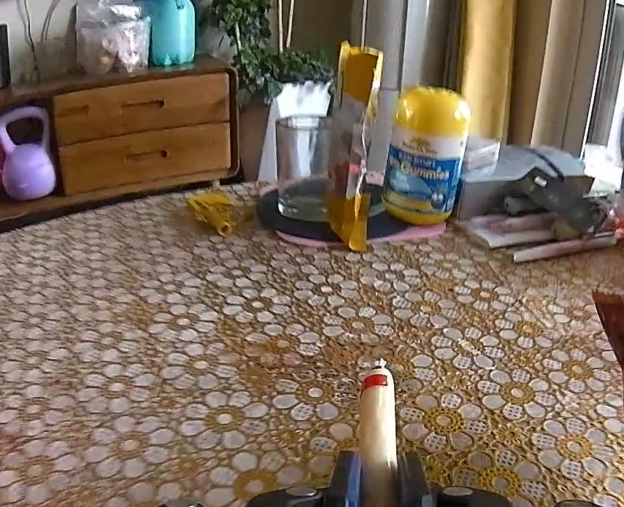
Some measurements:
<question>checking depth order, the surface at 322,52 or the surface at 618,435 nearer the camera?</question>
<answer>Looks like the surface at 618,435.</answer>
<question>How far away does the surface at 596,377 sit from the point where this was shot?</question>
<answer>Maybe 27.0 cm.</answer>
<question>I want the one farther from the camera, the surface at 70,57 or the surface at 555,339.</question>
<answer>The farther one is the surface at 70,57.</answer>
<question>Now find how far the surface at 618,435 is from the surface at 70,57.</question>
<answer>Approximately 176.3 cm.</answer>
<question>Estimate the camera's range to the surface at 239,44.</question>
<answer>Its depth is about 153.1 cm.</answer>
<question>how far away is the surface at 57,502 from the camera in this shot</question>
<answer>That's 19.9 cm.</answer>
